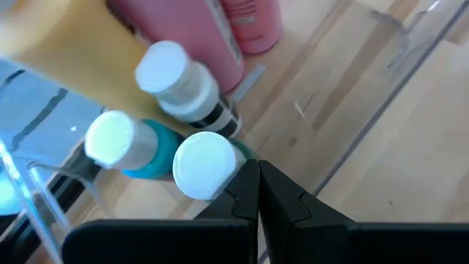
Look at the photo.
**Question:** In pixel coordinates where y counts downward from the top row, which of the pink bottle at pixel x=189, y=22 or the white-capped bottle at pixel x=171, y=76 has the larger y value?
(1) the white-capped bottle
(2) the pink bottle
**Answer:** 1

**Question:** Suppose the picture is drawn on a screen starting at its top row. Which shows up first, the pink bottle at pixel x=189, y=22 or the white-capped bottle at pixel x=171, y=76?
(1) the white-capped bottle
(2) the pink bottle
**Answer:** 2

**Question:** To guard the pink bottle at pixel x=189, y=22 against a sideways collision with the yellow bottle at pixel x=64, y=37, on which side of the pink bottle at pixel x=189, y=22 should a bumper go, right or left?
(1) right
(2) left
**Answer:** 2

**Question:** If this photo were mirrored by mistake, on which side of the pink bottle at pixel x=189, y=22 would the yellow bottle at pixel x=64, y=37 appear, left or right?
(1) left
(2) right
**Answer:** 2

